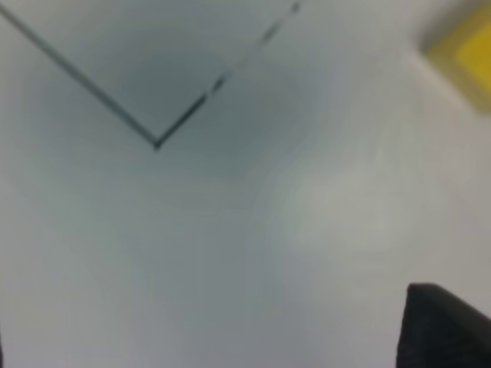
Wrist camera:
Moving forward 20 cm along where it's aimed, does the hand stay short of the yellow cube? no
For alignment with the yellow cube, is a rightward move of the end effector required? yes
